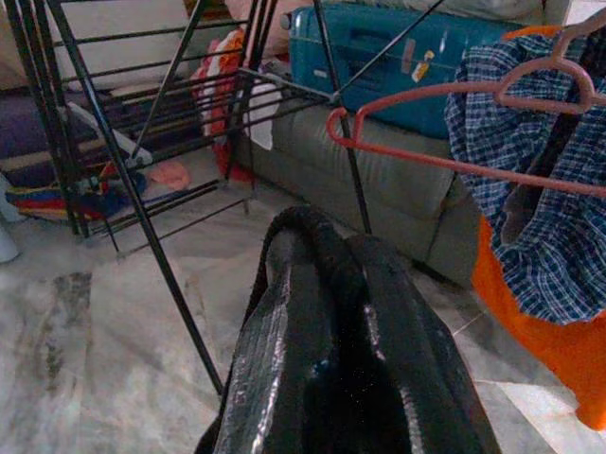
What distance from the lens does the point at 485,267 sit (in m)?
0.711

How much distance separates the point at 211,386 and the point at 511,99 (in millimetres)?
806

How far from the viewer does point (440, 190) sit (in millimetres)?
955

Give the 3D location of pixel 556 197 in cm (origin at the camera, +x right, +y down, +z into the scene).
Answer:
(33.3, -3.6, 51.1)

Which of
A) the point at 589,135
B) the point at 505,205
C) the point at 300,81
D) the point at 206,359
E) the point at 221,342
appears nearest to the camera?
the point at 589,135

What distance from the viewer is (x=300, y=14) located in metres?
1.101

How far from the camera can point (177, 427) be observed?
0.791 m

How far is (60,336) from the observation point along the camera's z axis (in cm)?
95.4

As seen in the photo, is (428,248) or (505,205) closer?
(505,205)

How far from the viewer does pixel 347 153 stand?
110.1 cm

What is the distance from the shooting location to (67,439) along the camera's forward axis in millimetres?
764

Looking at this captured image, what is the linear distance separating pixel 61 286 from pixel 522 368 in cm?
125.2

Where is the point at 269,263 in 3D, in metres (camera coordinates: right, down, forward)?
(-0.009, 0.009, 0.092)

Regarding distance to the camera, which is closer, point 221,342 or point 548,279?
point 548,279

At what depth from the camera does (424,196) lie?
989mm

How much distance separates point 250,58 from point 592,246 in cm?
98.2

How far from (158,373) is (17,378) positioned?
30.8 centimetres

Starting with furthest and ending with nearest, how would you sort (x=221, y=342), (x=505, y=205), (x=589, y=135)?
(x=221, y=342), (x=505, y=205), (x=589, y=135)

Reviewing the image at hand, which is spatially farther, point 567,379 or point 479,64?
point 567,379

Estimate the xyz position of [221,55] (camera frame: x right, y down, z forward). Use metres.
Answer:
(-0.308, -0.611, 1.389)

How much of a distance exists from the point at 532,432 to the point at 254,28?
120.0cm

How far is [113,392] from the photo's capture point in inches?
33.23

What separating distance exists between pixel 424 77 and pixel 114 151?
2.365 ft
